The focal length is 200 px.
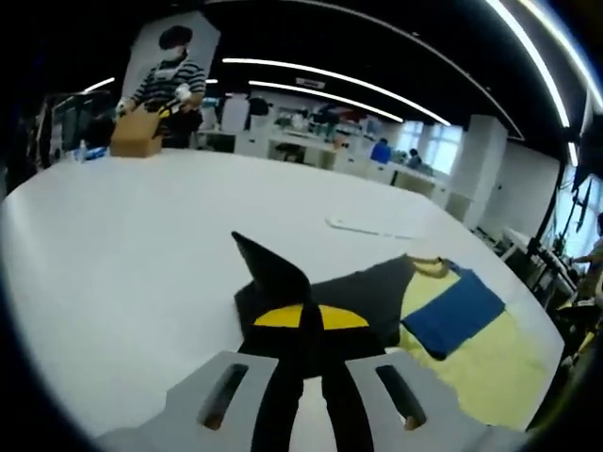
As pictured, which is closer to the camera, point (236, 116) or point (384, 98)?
point (236, 116)

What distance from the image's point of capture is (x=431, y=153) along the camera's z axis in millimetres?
4567

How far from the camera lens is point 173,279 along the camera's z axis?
0.218m

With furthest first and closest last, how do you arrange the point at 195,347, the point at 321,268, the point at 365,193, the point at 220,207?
the point at 365,193 > the point at 220,207 > the point at 321,268 > the point at 195,347

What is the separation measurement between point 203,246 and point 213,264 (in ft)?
0.170

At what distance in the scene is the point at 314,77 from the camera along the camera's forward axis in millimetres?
4424

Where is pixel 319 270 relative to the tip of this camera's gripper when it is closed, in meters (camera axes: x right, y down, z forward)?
(0.019, 0.024, 0.184)

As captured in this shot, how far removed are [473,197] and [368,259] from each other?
4.192 meters

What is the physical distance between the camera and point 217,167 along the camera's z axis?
706 mm

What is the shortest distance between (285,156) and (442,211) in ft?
14.007

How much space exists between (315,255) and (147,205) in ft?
1.343

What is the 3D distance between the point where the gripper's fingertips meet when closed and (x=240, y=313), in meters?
0.125

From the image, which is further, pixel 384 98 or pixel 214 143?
pixel 384 98

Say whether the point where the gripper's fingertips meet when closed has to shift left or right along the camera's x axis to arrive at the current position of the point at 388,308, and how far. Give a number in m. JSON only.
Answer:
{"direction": "right", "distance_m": 0.117}

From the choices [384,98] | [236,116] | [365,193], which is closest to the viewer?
[365,193]

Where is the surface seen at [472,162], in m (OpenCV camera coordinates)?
(3.456, -1.289, 3.044)

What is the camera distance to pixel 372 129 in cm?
536.8

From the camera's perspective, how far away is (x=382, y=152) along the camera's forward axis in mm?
2424

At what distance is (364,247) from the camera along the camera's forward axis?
1.312 feet

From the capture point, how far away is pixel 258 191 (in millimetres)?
558

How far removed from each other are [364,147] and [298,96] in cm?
395.5

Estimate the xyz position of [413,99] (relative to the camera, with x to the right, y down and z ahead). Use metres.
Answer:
(2.662, -3.187, 3.907)

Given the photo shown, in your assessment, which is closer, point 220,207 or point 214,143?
point 220,207

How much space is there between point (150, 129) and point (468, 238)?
1.487 meters

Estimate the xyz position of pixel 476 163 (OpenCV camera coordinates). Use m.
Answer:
(3.452, -1.239, 2.923)

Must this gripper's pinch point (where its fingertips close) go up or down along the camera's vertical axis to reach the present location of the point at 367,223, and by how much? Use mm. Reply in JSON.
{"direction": "up", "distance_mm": 49}

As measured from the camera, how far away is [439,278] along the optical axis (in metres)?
0.343
